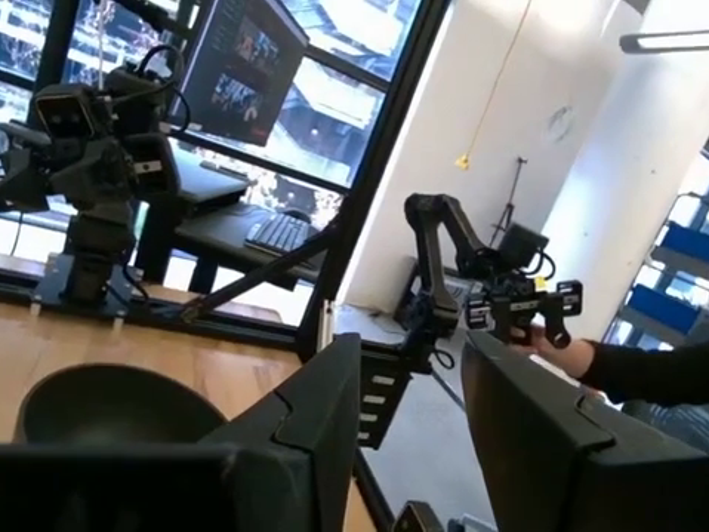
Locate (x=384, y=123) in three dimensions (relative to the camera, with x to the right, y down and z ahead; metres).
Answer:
(0.049, -0.235, 0.795)

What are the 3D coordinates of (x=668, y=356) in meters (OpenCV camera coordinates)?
(0.569, 0.164, 0.846)

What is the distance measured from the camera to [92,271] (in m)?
0.718

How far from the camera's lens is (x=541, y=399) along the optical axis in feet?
0.231

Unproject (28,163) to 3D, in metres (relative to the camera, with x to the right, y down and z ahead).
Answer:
(-0.320, -0.100, 0.476)

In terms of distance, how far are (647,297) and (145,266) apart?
13.376ft

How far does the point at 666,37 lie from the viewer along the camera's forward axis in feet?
9.693

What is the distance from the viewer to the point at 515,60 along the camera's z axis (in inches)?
128.67

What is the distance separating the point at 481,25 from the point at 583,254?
1.820 m

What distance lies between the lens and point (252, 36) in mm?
1173

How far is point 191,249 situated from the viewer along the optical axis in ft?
3.634

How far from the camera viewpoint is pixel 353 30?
3.105 meters

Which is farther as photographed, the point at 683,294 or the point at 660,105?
the point at 683,294

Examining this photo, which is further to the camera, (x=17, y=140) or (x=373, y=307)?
(x=373, y=307)

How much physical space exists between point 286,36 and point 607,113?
3.009m

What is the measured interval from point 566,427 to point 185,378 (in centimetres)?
68.4

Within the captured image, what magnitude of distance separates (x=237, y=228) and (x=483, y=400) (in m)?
1.239

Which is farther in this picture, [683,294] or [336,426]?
[683,294]

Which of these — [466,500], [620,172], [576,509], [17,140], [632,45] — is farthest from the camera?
[620,172]

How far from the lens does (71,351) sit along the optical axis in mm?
642

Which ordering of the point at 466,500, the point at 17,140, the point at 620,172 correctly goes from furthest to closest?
the point at 620,172 > the point at 466,500 > the point at 17,140

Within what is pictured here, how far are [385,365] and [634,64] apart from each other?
353.8 cm

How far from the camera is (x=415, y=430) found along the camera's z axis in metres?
1.958
